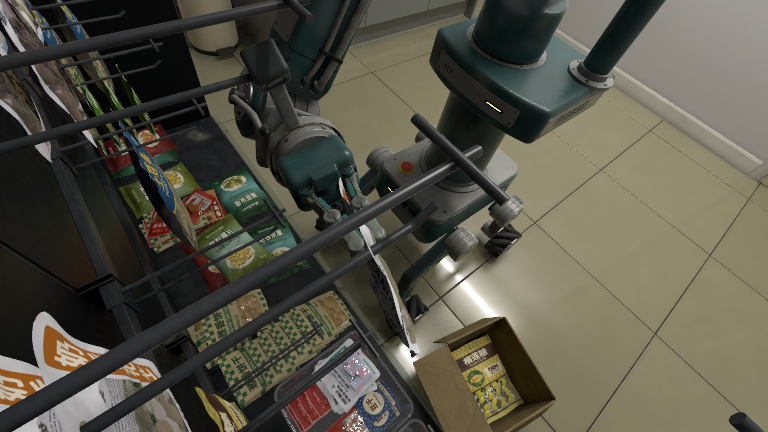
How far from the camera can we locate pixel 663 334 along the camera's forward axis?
4.377ft

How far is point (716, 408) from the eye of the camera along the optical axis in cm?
120.6

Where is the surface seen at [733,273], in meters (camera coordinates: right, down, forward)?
(1.584, 0.261, 1.563)

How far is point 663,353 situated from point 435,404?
3.272ft

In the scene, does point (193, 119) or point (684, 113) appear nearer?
point (193, 119)

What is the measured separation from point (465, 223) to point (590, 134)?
3.554ft

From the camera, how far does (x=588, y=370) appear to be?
1.210 meters

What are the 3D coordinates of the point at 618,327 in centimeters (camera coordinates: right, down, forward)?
(89.8, 42.7, 132.0)

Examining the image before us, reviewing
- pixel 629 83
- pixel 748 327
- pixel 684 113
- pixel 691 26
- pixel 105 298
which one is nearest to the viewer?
pixel 105 298

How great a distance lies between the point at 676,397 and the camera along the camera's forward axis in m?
1.206

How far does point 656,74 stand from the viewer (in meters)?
2.101

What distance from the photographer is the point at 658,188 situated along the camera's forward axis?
1803 mm

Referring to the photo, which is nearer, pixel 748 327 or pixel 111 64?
pixel 111 64

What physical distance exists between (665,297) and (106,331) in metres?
1.826

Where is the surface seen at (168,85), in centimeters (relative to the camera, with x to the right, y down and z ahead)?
(-76.5, -46.3, 122.4)

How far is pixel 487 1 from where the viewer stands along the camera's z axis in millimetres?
621

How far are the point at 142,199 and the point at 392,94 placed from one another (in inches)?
50.66

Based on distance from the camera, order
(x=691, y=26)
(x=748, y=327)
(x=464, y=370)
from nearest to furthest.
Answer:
1. (x=464, y=370)
2. (x=748, y=327)
3. (x=691, y=26)

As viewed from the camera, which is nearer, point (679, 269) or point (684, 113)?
point (679, 269)

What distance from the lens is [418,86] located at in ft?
6.443

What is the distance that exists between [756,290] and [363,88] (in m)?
2.067

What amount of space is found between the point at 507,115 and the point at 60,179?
71.7 centimetres

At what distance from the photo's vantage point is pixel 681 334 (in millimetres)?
1346
